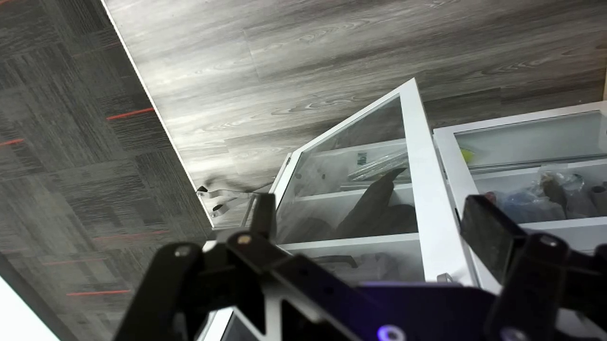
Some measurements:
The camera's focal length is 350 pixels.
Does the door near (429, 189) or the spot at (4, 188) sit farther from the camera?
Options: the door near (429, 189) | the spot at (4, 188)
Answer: the spot at (4, 188)
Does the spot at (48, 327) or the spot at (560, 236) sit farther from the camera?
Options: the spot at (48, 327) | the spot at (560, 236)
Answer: the spot at (48, 327)
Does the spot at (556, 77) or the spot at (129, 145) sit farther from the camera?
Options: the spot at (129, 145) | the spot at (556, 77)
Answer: the spot at (129, 145)
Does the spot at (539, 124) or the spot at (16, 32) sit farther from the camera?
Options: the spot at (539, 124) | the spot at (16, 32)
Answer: the spot at (16, 32)
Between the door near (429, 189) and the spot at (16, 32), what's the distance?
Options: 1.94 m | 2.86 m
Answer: 1.94 m
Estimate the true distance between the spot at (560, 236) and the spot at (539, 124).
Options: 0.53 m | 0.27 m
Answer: 0.53 m
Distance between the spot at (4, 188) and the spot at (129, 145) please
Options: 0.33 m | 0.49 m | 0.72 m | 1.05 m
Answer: 1.05 m
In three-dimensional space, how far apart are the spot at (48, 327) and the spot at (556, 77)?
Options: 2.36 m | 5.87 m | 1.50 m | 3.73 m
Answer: 3.73 m
